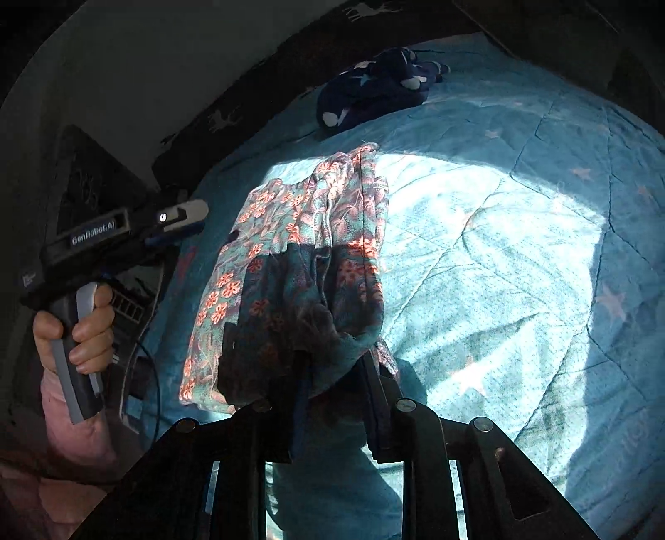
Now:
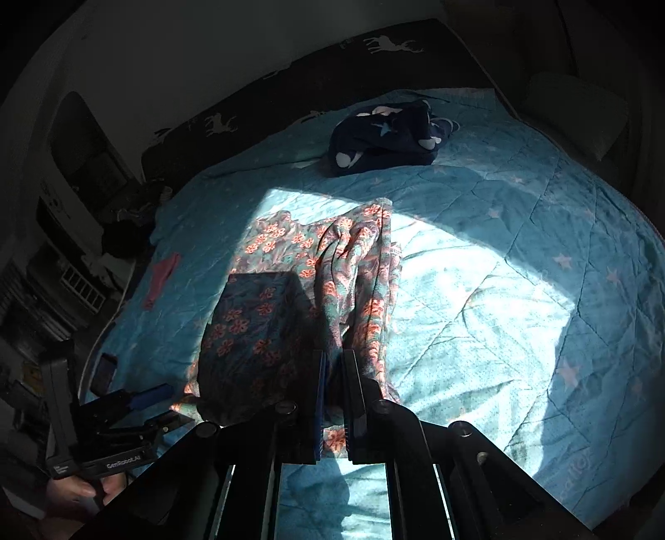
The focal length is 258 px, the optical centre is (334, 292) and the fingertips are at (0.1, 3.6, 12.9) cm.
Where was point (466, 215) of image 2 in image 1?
[461, 140]
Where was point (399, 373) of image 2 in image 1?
[388, 317]
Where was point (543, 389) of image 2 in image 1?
[581, 324]
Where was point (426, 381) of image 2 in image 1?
[420, 323]
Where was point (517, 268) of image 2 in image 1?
[527, 182]
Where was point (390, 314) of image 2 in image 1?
[378, 251]
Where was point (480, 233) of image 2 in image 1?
[478, 153]
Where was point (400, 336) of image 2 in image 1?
[389, 274]
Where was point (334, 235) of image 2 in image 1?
[314, 182]
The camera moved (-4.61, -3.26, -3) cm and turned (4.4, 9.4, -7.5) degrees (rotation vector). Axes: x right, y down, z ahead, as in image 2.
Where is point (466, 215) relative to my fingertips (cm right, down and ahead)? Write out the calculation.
Same point in image 1: (461, 140)
Lens distortion: too large to triangulate
Depth ≈ 27.5 cm
Right of the camera ≈ 16.2 cm
Down from the camera ≈ -9.3 cm
From the fingertips = (right, down, depth) - fingertips = (16.2, -9.3, 27.5) - (0.1, 3.6, 12.9) = (16.1, -12.9, 14.6) cm
Is that point where the fingertips would close? no
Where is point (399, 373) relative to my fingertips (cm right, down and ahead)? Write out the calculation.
Same point in image 1: (388, 317)
Lens distortion: small
Without the rotation = (388, 317) rotated by (-4.4, -9.4, 7.5) degrees = (340, 341)
Parallax in x = 340 - 399 = -59 px
Pixels from centre = 340 - 334 = 6 px
Depth = (focal length · move right - pixels from centre · move ahead) / parallax = (258 · (-4.61) - 6 · (-3)) / (-59) = (-1189.38 - (-18)) / (-59) = -1171.38 / (-59) = 19.9 cm
Right of the camera ≈ 5.3 cm
Down from the camera ≈ 6.6 cm
From the fingertips = (right, down, depth) - fingertips = (5.3, 6.6, 19.9) - (0.1, 3.6, 12.9) = (5.2, 3.0, 7.0) cm
Is that point where the fingertips would close? no
